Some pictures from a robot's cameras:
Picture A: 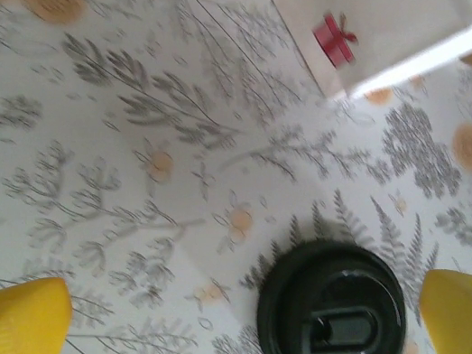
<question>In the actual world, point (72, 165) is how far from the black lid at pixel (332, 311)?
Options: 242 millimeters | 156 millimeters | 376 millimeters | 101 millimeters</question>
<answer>156 millimeters</answer>
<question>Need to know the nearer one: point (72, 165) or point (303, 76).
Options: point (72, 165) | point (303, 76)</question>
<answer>point (72, 165)</answer>
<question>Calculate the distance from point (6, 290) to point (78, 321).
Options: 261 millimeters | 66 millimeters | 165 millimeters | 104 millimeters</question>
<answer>104 millimeters</answer>
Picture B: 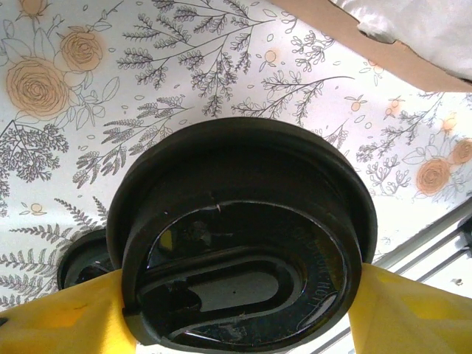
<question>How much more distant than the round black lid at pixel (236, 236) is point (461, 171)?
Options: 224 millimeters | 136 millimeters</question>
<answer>224 millimeters</answer>
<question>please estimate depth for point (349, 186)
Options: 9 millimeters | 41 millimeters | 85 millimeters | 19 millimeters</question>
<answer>85 millimeters</answer>
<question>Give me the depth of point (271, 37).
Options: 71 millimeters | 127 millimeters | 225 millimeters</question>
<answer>225 millimeters</answer>
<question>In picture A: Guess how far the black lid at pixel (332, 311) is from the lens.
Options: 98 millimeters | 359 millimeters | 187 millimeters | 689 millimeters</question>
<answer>187 millimeters</answer>
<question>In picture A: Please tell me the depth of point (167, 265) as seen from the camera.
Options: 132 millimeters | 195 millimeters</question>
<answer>195 millimeters</answer>
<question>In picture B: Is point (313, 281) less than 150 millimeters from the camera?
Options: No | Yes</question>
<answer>Yes</answer>
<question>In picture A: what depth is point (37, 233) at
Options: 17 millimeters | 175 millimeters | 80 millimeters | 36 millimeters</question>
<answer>175 millimeters</answer>
